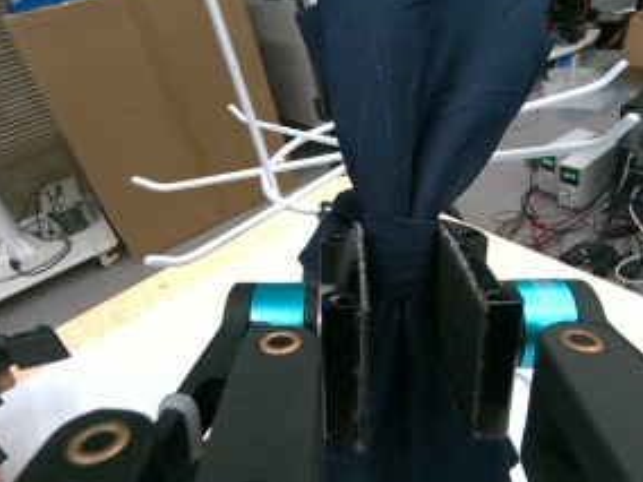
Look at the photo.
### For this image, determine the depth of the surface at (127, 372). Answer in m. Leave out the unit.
0.443

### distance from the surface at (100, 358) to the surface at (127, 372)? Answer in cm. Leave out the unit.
4.1

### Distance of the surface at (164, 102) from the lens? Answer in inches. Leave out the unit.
69.3

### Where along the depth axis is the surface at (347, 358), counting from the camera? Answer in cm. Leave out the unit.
7.2

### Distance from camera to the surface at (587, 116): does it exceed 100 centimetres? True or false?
True.

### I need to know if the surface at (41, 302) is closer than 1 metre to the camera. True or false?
False.

